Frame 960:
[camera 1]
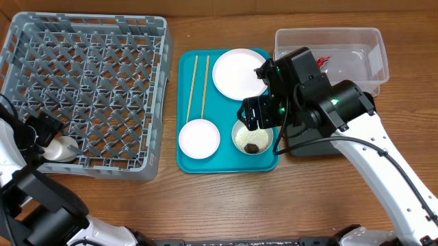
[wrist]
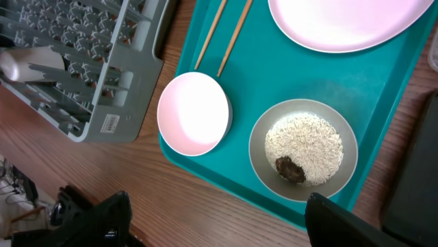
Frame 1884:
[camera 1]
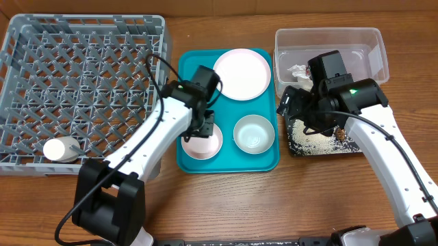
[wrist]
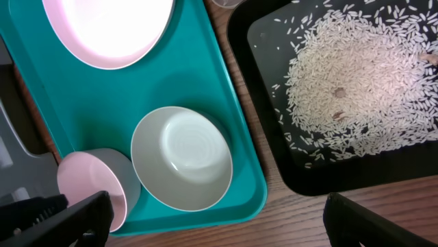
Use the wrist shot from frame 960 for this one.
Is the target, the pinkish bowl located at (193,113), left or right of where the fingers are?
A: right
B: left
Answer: B
